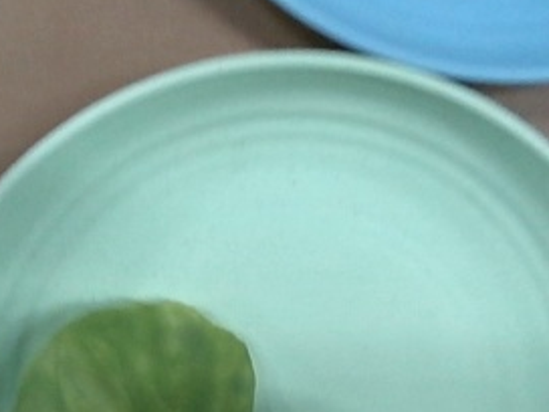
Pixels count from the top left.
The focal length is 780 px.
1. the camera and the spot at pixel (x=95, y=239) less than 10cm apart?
no
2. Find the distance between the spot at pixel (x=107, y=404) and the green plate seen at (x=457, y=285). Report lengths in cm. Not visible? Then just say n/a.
It comes to 9.7cm.
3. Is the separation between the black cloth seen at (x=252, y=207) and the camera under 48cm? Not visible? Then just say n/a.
n/a
